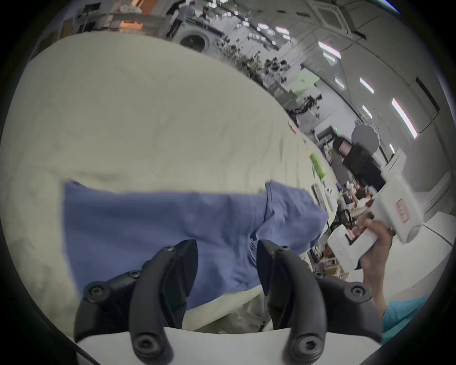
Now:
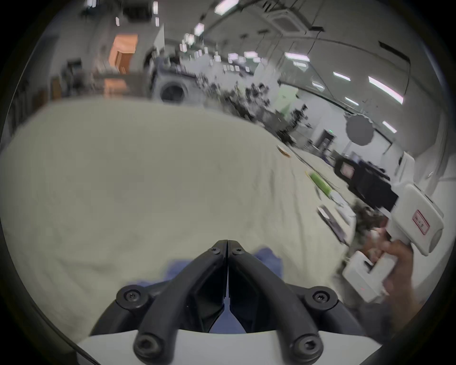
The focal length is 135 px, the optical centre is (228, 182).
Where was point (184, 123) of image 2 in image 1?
[208, 70]
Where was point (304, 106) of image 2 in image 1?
[320, 96]
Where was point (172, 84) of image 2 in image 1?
[196, 33]
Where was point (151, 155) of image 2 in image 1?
[178, 85]
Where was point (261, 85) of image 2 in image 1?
[283, 62]
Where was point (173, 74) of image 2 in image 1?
[199, 26]
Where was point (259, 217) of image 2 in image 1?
[269, 168]
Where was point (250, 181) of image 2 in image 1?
[264, 137]
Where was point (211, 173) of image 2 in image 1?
[233, 117]
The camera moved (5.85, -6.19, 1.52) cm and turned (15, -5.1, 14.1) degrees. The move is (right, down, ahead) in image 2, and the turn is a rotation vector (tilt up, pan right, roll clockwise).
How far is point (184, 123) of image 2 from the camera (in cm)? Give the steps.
Match in image 1: (208, 70)
Lens distortion: too large to triangulate
Depth: about 58.1 cm
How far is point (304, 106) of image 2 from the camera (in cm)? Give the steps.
Match in image 1: (320, 96)
Lens distortion: too large to triangulate
Depth: about 347.2 cm
